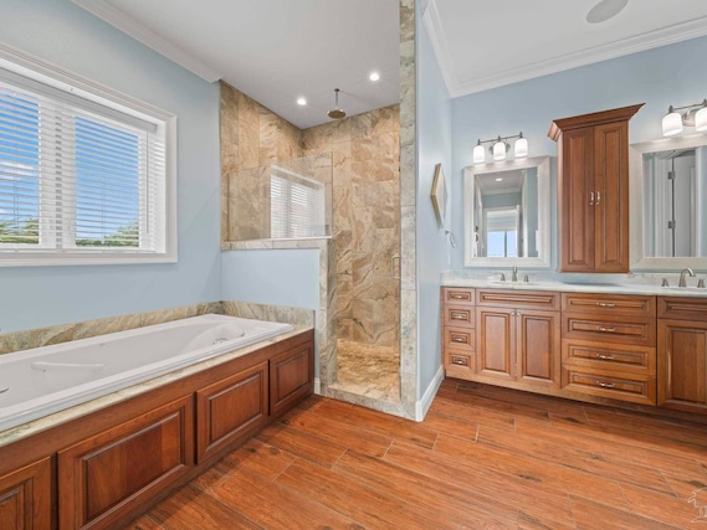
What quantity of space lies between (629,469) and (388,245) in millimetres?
2580

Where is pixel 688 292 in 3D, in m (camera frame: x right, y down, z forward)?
(2.26, 0.18, 1.89)

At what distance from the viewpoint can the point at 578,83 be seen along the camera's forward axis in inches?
103

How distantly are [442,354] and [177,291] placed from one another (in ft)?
8.09

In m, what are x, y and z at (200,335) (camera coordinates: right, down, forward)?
(-1.28, 0.59, 2.47)

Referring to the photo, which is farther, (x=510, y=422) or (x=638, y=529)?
(x=510, y=422)

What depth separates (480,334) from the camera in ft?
8.23

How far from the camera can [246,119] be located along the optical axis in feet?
10.7

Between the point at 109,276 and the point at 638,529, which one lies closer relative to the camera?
the point at 638,529

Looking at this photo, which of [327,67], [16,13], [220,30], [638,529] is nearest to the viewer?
[638,529]

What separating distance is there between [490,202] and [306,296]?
208 centimetres

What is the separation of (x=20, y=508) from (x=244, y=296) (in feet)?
6.32

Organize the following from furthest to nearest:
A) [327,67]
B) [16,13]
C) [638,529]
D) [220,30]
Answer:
1. [327,67]
2. [220,30]
3. [16,13]
4. [638,529]

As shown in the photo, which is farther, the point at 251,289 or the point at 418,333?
the point at 251,289

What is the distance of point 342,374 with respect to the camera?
272 cm

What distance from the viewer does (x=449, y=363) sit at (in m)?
2.64

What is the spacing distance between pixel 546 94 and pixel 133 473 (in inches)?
160

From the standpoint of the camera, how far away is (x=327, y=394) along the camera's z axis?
2.40 m

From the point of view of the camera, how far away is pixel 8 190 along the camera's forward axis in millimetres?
1781

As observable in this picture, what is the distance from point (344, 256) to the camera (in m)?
3.73

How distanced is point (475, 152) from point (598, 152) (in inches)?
39.7

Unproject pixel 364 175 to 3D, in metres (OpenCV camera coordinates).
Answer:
(0.15, -1.12, 3.63)

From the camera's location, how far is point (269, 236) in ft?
9.17
